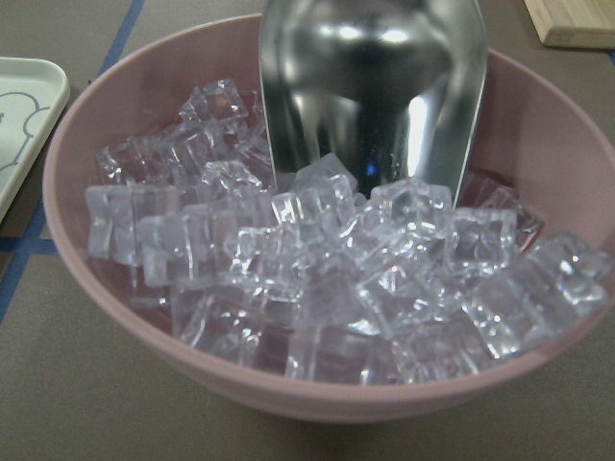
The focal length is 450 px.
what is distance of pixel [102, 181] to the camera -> 17.3 centimeters
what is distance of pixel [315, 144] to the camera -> 21.0 centimeters
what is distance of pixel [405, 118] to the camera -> 20.6 centimeters
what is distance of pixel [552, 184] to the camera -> 18.9 centimeters
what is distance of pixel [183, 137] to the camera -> 20.5 centimeters
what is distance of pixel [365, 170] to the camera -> 21.0 centimeters
